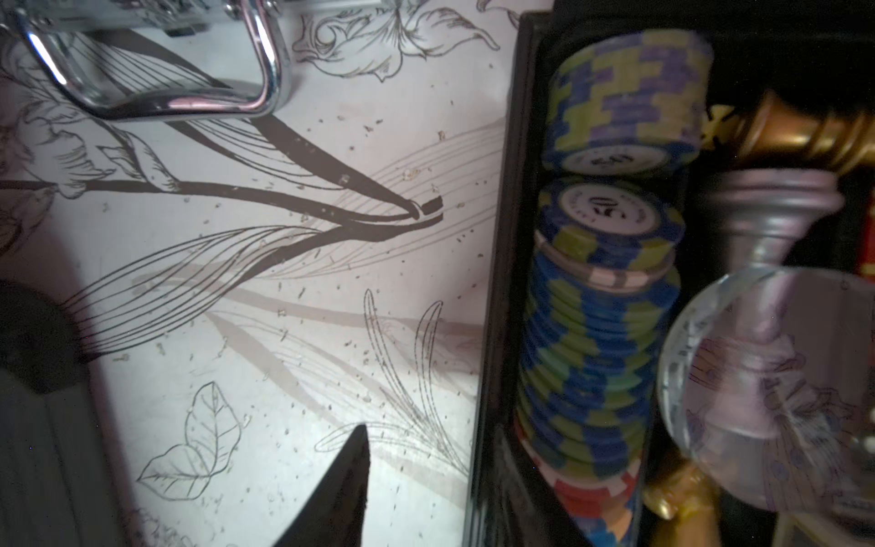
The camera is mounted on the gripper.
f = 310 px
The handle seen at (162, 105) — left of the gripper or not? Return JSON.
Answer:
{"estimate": true}
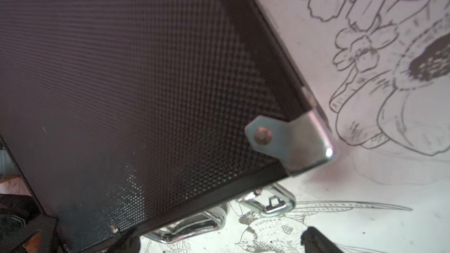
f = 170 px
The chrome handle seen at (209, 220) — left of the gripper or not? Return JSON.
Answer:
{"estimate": true}
